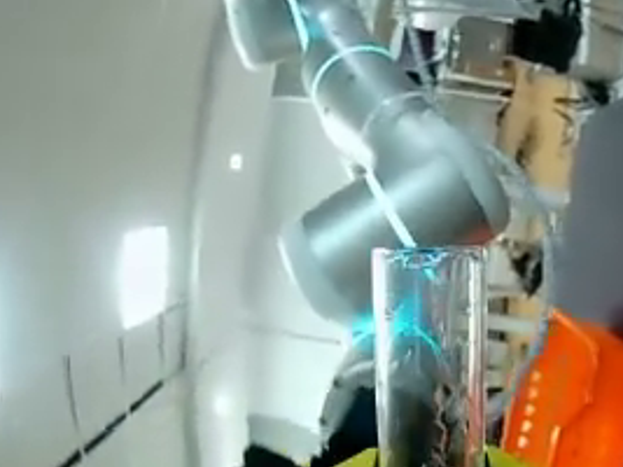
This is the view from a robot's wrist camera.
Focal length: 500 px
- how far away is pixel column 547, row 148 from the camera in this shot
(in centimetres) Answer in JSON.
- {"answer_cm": 305.7}
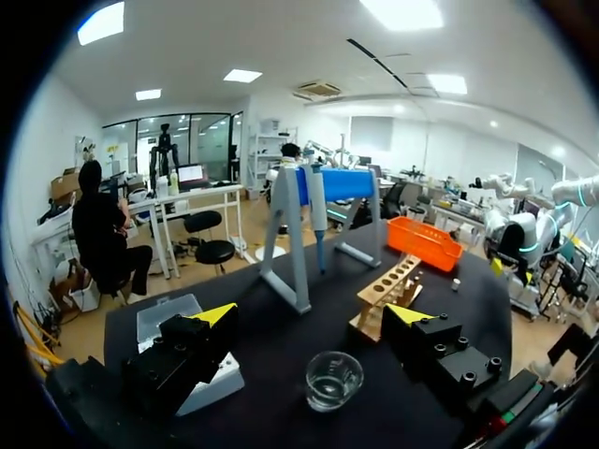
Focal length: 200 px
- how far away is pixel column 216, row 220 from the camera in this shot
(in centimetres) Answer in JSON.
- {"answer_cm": 145.6}
